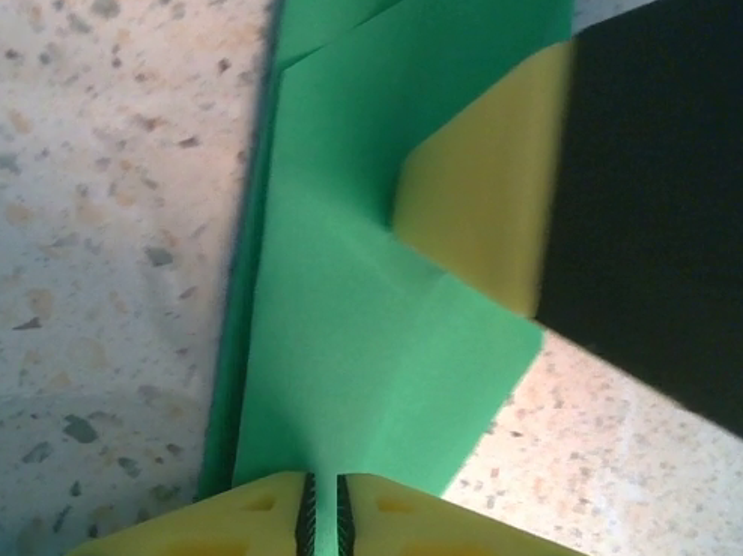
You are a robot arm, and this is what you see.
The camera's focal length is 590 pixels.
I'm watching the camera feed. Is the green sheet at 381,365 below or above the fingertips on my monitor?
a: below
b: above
b
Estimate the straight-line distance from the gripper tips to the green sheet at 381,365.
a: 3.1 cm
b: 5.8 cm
a
